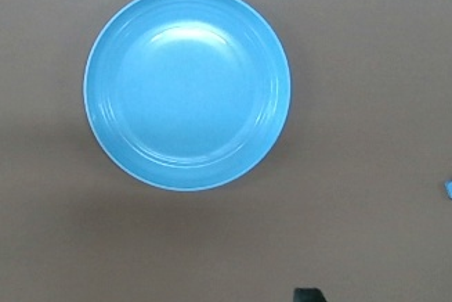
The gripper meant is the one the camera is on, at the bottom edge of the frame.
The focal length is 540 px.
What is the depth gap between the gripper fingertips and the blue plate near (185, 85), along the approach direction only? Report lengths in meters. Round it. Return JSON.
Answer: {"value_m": 0.37}
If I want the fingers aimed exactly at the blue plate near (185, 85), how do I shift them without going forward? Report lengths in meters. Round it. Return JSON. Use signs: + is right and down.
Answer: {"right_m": 0.03, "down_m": -0.04}
